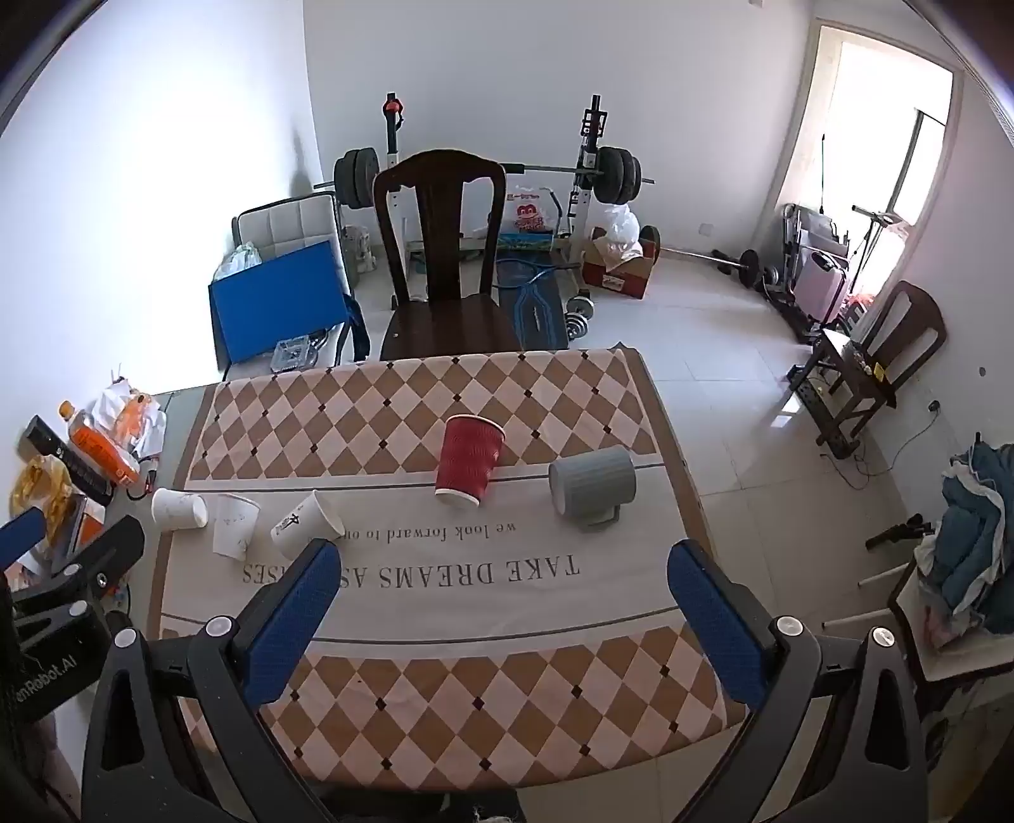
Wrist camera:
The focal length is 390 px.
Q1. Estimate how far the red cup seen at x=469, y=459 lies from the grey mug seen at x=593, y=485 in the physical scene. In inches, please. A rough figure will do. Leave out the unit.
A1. 7

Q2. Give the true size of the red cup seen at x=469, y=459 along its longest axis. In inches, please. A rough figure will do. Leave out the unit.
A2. 5

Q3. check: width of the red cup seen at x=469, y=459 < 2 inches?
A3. no

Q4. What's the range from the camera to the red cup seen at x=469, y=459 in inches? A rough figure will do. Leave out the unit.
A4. 21

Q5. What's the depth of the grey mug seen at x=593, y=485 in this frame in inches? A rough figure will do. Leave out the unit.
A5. 20

